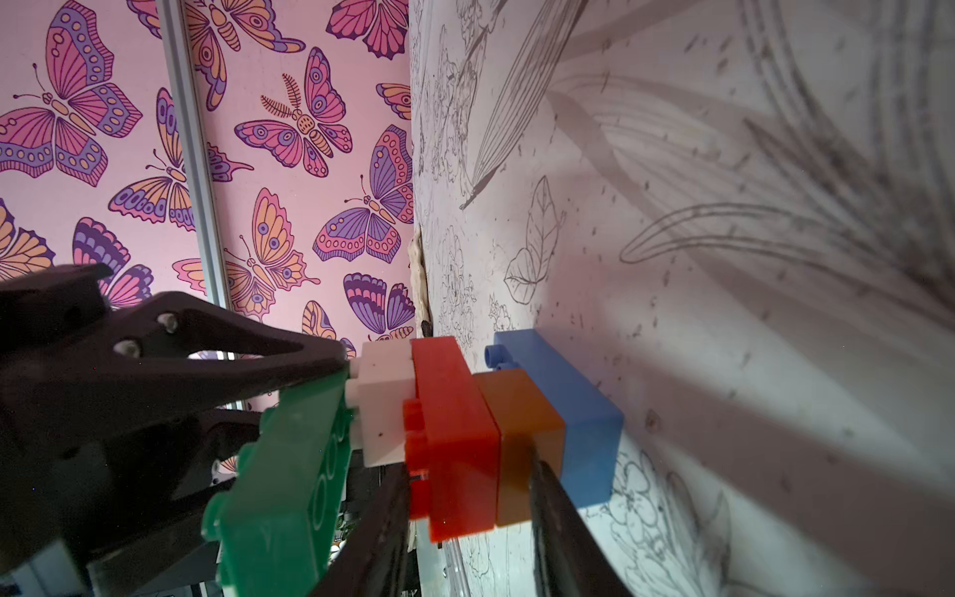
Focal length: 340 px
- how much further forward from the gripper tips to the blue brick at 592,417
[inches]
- 0.4 inches
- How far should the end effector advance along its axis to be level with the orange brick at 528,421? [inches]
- 0.4 inches
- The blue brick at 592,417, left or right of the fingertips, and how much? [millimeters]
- right by 36 millimeters
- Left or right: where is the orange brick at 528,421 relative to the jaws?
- right
